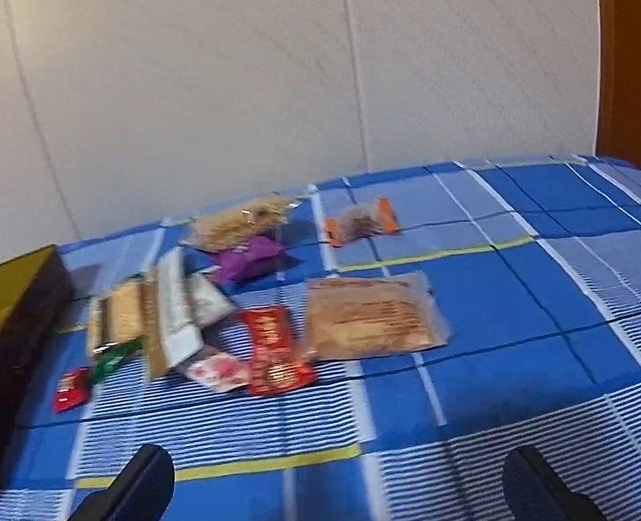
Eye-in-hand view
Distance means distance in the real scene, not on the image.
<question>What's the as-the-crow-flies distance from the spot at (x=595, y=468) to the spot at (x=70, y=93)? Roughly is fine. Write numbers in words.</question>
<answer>Fifty-nine centimetres</answer>
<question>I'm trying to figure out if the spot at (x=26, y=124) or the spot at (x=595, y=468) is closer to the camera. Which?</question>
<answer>The spot at (x=595, y=468)</answer>
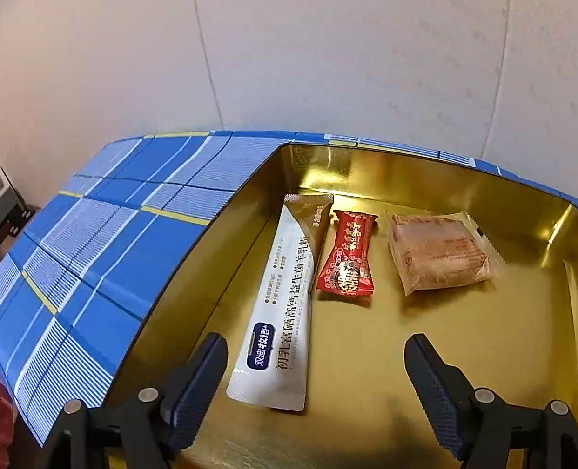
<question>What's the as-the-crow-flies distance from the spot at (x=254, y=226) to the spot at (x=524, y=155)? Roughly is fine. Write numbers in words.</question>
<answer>Thirty-four centimetres</answer>
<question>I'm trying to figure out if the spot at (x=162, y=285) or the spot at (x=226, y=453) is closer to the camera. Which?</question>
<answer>The spot at (x=226, y=453)</answer>
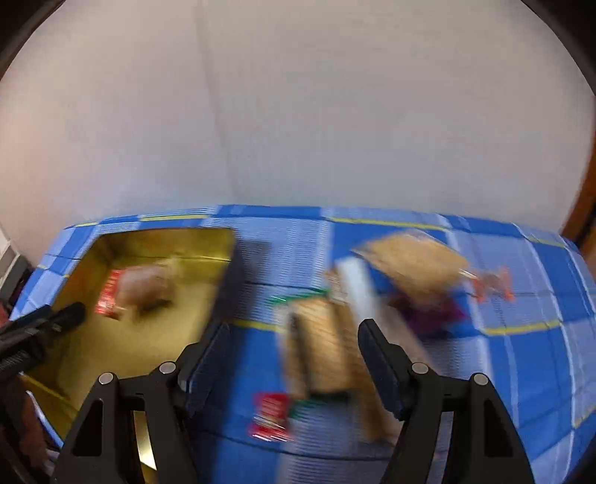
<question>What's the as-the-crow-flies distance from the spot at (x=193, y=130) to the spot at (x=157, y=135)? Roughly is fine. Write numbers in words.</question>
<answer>Seven centimetres</answer>
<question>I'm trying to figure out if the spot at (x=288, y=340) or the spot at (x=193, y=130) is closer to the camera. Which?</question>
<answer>The spot at (x=288, y=340)</answer>
